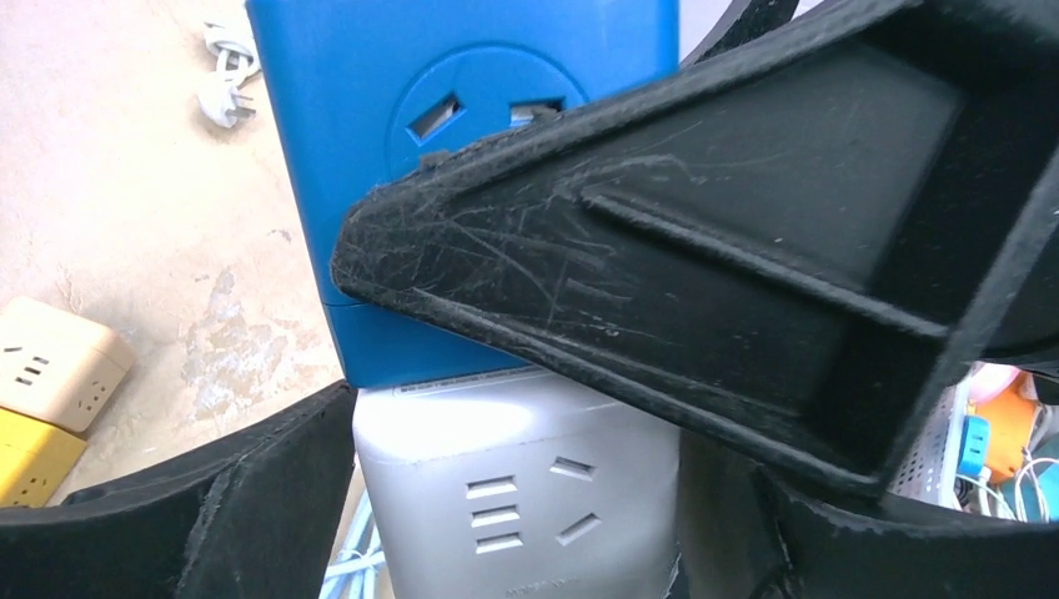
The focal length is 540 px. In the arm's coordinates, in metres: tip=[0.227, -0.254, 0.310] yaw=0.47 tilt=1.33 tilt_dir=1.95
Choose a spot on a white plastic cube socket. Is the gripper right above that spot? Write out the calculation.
White plastic cube socket: pixel (68, 358)
Where the gripper would land: (508, 392)
Gap right in the picture ≈ -0.190 m
Gap up in the picture ≈ 0.062 m
Picture right, in the arm's axes = (cos(yaw), sin(yaw)) = (cos(0.47), sin(0.47)) = (0.892, 0.453)
Picture up, in the arm's axes = (-sin(yaw), cos(yaw)) = (-0.453, 0.892)
Move = gap right × picture right + gap up × picture up = -0.190 × (0.892, 0.453) + 0.062 × (-0.453, 0.892) = (-0.198, -0.031) m
Goal = tip + move = (0.227, -0.254) + (-0.198, -0.031) = (0.029, -0.285) m
Length of the move = √((-0.198)² + (-0.031)²) = 0.200 m
Lined up (within 0.02 m)? 0.200 ≥ 0.02, so no
